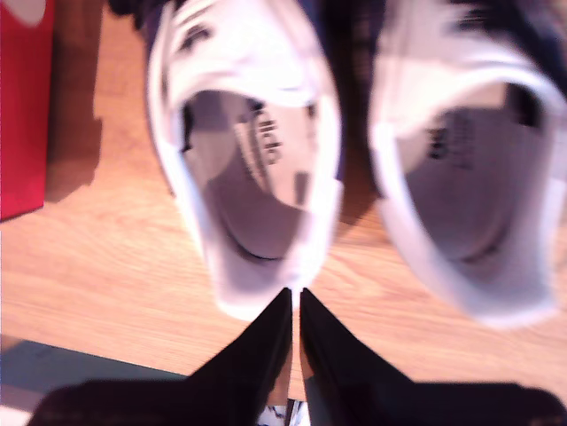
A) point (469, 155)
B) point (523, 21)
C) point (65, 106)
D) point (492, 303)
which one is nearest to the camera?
point (523, 21)

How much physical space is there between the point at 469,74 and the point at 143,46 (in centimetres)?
18.4

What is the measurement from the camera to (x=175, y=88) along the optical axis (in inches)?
5.95

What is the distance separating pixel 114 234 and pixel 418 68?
0.211 m

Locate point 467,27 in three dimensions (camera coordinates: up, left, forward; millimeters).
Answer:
(60, -57, 130)

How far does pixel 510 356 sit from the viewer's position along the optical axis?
25.4 cm

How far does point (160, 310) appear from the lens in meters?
0.272

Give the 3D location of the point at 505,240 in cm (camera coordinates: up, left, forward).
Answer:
(-1.2, -9.5, 17.8)

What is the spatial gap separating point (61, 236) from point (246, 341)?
8.80 inches

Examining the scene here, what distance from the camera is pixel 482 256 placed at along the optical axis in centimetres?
18.1

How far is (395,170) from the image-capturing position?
0.163 metres

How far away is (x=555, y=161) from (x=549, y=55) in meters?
0.047

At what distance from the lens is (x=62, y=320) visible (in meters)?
0.283

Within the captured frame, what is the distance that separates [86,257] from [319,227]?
17.9 cm

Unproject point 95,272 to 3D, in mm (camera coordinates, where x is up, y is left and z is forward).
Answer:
(-40, 129, 271)

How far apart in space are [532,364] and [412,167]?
151 millimetres

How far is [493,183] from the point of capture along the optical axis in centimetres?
19.8

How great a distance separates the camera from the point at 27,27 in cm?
20.9

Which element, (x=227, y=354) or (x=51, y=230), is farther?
(x=51, y=230)

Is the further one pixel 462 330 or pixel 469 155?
pixel 462 330

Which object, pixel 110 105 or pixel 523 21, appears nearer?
pixel 523 21

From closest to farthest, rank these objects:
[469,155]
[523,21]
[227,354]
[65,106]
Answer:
[227,354] < [523,21] < [469,155] < [65,106]

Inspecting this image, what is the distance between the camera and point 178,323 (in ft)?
0.896
